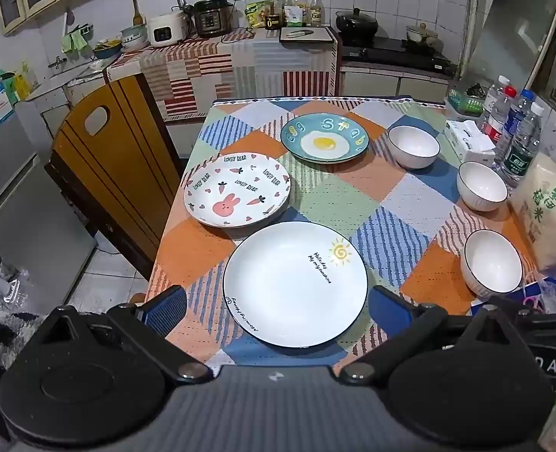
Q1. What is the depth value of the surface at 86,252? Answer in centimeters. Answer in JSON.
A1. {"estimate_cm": 136.6}

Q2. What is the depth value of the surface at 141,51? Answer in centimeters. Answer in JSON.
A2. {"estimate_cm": 137.0}

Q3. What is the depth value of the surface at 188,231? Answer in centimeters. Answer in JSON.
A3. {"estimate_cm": 49.1}

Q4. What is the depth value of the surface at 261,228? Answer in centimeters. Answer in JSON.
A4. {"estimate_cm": 48.6}

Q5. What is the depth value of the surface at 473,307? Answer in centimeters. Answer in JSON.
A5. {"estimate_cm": 35.2}

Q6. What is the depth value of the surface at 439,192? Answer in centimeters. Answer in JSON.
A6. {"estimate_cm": 51.6}

